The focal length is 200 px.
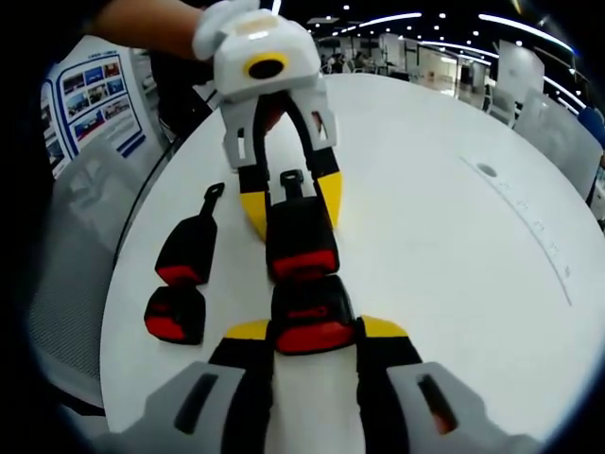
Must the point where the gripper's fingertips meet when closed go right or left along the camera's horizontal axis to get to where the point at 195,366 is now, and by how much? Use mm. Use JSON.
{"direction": "left", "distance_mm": 47}

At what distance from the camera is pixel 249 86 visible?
0.097 metres

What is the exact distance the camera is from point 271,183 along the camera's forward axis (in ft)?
0.789

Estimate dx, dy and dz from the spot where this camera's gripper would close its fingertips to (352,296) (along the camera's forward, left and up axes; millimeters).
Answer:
(12, -26, 15)

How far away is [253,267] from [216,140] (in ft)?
1.293

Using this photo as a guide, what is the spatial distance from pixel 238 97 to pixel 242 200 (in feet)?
0.269

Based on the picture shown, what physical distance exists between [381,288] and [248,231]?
13.5 centimetres

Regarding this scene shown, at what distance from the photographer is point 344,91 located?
61.0 cm

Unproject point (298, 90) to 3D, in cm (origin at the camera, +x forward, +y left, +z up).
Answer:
(12.9, 1.0, 11.3)

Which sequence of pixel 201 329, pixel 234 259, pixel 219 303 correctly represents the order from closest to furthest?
pixel 201 329, pixel 219 303, pixel 234 259

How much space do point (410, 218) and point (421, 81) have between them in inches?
236.63

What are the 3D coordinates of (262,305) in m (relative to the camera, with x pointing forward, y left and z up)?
(0.142, 0.036, -0.055)

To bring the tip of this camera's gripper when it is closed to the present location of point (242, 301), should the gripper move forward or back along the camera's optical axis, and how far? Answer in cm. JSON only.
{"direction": "forward", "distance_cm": 1.9}

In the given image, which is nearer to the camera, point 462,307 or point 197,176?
point 462,307

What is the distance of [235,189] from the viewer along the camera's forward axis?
0.245 meters

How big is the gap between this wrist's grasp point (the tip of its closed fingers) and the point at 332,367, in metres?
0.033

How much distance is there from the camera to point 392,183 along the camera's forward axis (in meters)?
0.213

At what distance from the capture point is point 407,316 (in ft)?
0.395

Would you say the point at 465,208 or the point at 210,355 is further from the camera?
the point at 465,208

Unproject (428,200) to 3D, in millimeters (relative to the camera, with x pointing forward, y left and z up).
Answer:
(189, -130, 34)

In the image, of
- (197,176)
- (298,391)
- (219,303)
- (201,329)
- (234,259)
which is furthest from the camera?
(197,176)

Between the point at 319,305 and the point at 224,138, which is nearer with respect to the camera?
the point at 319,305

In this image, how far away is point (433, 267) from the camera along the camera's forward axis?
14.1 centimetres

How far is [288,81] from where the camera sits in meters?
0.104

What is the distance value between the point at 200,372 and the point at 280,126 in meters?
0.438

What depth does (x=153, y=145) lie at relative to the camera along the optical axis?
156.2 centimetres

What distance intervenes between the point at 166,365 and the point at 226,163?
0.305 metres
